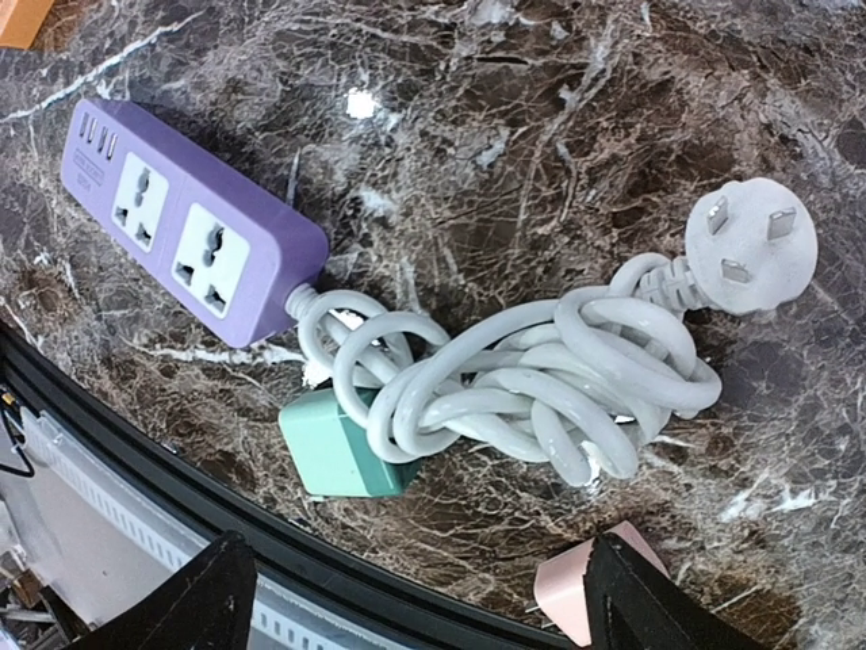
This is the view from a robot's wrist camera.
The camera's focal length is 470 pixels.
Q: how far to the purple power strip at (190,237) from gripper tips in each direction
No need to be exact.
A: Left: 88mm, up: 49mm, forward: 97mm
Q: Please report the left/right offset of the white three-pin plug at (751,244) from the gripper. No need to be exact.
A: Right: 79mm
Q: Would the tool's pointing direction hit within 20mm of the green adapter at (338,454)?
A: No
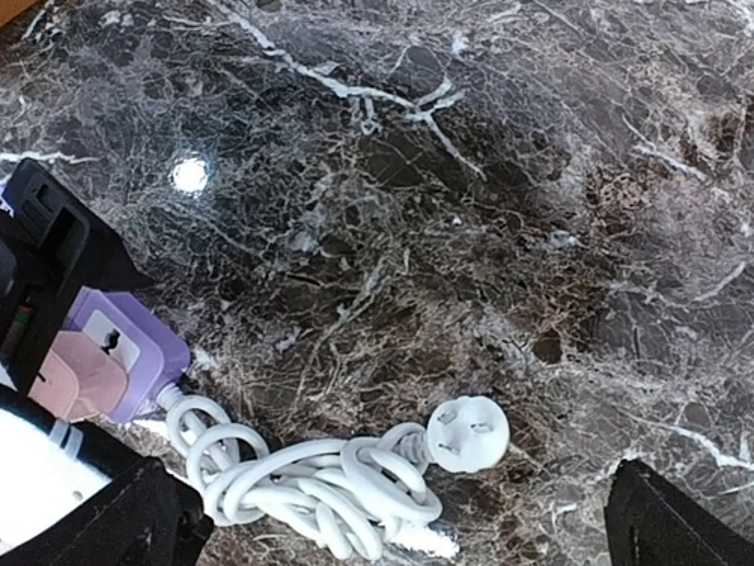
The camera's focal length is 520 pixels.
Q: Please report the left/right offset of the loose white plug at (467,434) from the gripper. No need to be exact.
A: Right: 30mm
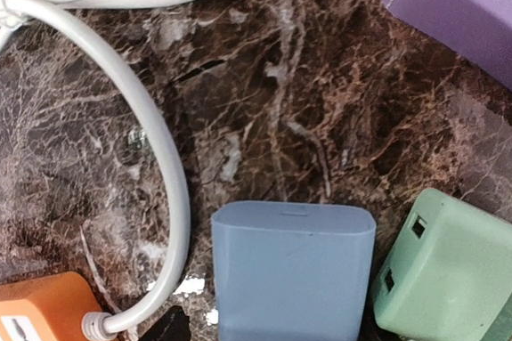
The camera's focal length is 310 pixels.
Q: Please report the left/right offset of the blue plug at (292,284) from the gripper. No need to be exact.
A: Right: 5mm
